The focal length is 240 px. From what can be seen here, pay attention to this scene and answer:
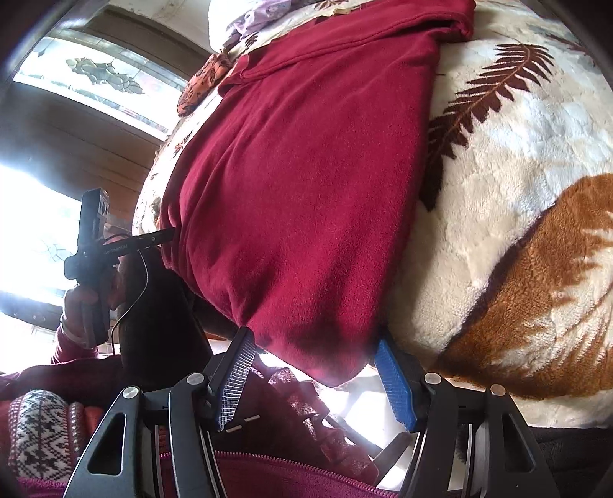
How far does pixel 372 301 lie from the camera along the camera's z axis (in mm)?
103

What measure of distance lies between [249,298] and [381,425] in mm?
476

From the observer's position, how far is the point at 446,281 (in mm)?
90

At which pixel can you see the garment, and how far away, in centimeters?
(307, 192), 14.0 centimeters

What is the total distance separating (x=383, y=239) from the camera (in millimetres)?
102

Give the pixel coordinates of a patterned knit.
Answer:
[38, 429]

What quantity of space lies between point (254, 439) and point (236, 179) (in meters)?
0.266

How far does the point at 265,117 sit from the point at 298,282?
0.181m

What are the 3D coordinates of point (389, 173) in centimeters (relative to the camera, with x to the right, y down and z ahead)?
(4.0, -4.9, 10.5)

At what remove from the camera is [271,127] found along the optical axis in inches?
7.20

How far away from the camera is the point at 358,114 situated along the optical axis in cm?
12.8

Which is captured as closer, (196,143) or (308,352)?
(308,352)

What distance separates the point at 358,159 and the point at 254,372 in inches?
11.59

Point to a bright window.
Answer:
(31, 230)

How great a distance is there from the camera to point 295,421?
0.253 m

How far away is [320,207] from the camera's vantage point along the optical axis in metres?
0.131

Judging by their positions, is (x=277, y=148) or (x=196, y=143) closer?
(x=277, y=148)

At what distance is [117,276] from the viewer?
24.4cm

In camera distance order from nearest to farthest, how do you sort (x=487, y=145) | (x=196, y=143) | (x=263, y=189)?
(x=487, y=145) < (x=263, y=189) < (x=196, y=143)

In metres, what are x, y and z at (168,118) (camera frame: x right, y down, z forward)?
(-0.692, -0.760, 0.830)
